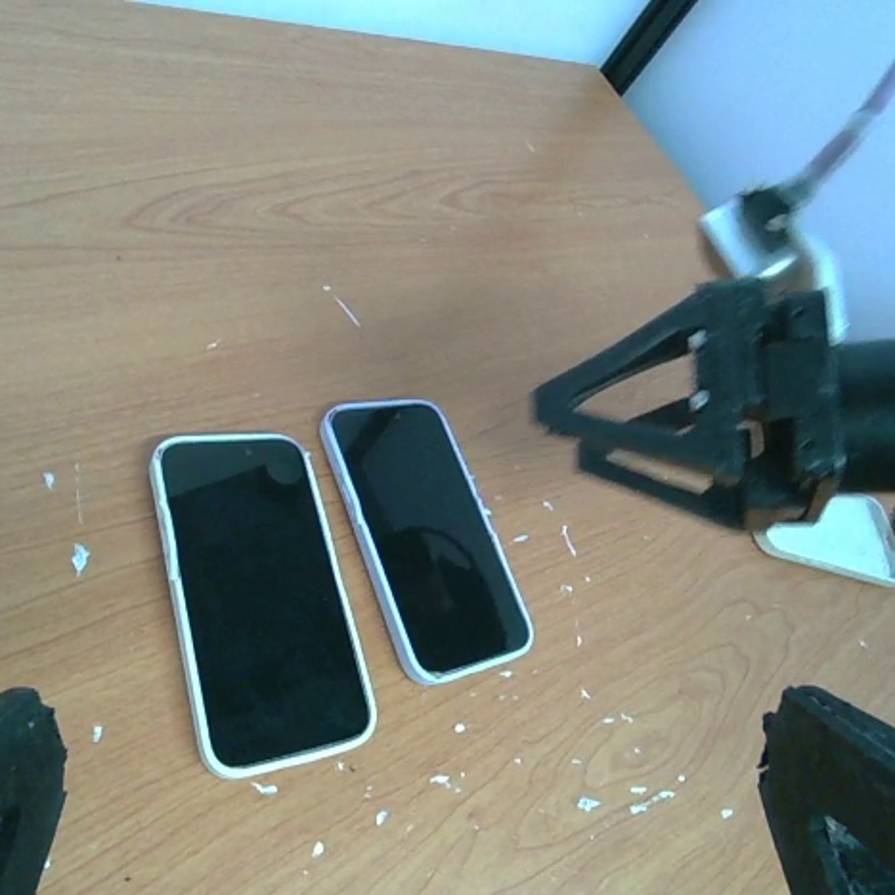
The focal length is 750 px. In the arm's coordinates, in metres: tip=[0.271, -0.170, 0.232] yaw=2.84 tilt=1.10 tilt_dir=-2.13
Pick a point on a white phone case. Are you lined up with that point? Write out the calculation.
White phone case: at (213, 764)
Where the gripper would land if lowered vertically: (126, 888)
Gap right in the picture ≈ 0.023 m
Gap up in the picture ≈ 0.043 m
Picture right, in the arm's axes = (cos(yaw), sin(yaw)) = (cos(2.84), sin(2.84)) = (-0.955, 0.297)
Picture up, in the arm's axes = (-sin(yaw), cos(yaw)) = (-0.297, -0.955)
Move = gap right × picture right + gap up × picture up = 0.023 × (-0.955, 0.297) + 0.043 × (-0.297, -0.955) = (-0.035, -0.034) m
New position = tip + move = (0.271, -0.170) + (-0.035, -0.034) = (0.236, -0.204) m
Distance to move = √((-0.035)² + (-0.034)²) = 0.049 m
Lined up (within 0.02 m)? 0.049 ≥ 0.02, so no
